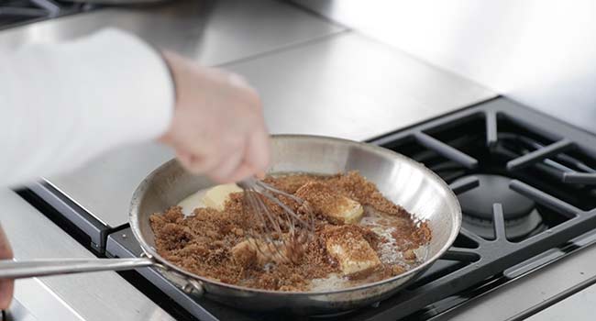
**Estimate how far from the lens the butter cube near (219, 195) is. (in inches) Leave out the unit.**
56.7

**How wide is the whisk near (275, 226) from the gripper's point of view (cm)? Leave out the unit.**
6.2

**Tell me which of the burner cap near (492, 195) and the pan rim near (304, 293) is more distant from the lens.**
burner cap

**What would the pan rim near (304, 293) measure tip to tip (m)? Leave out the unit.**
0.291

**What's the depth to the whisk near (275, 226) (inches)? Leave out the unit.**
54.5

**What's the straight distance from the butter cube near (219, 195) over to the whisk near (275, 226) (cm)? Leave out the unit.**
8.1

